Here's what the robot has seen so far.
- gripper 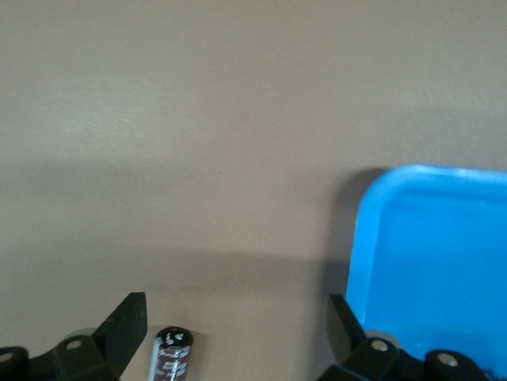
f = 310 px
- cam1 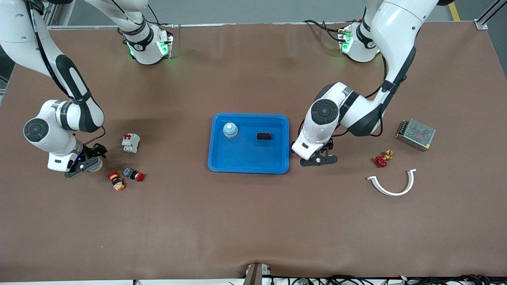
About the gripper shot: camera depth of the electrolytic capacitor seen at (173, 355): 9.1 inches
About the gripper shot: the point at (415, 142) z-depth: 8.9 inches
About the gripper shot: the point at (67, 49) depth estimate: 9.2 inches
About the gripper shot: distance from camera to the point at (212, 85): 9.1 inches
